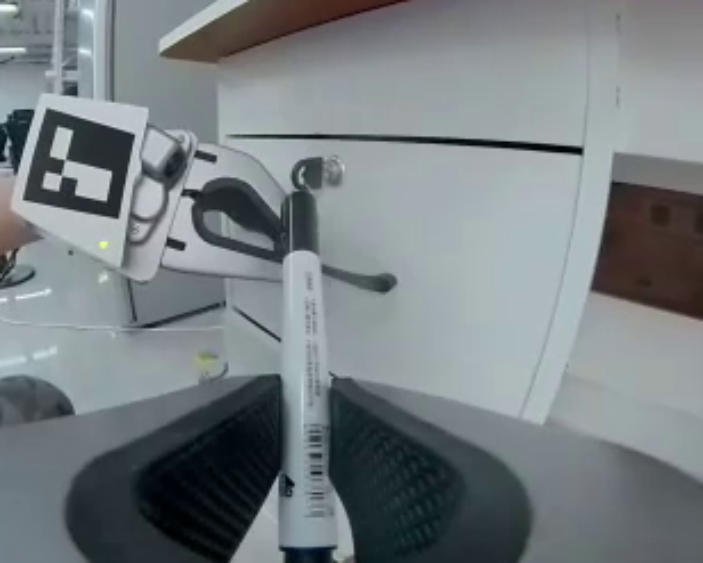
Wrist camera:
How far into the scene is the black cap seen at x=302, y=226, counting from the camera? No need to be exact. That's 15 cm.
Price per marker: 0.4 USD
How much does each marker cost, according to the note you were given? Each marker costs 0.4 USD.
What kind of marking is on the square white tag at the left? It has a black-and-white blocky pattern, like a fiducial marker.
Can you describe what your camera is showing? A white marker pen is held upright between dark ribbed gripper fingers, with another gripper-like device carrying a square tag nearby and white furniture behind.
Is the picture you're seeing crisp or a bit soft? It is a bit soft, with fine details such as small print blurred.
